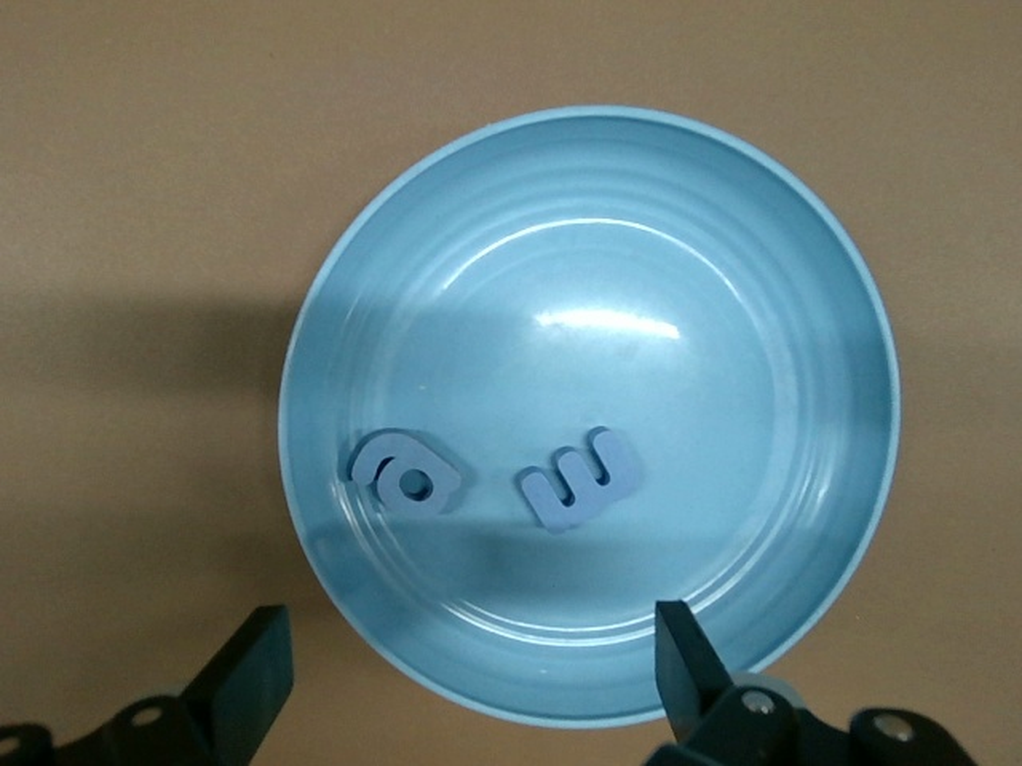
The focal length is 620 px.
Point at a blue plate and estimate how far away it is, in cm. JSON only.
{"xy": [583, 272], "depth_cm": 20.6}
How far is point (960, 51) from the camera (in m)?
0.215
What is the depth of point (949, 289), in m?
0.224
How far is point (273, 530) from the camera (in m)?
0.211
